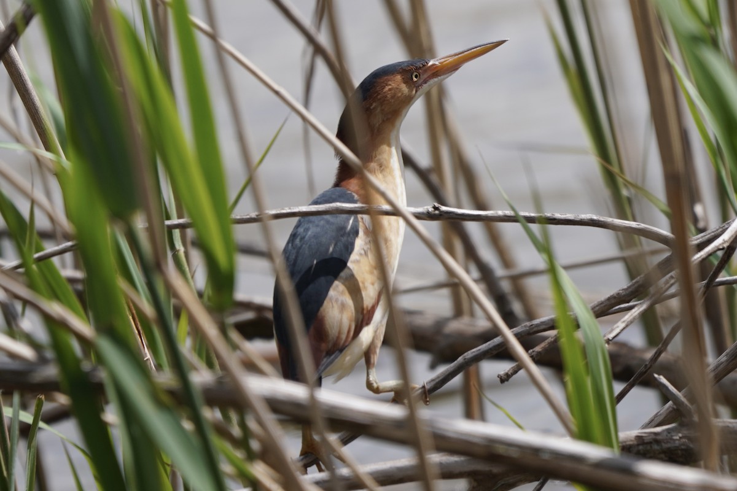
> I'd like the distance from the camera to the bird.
Approx. 73.0 cm
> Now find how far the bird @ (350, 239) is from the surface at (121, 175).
Approx. 29.0 cm
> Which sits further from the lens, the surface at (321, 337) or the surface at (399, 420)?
The surface at (321, 337)
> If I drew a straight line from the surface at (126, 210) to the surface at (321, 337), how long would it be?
Approx. 25.3 cm
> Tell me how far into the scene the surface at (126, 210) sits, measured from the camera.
Approx. 45.0 cm
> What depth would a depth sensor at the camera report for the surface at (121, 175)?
Approx. 45.0 cm
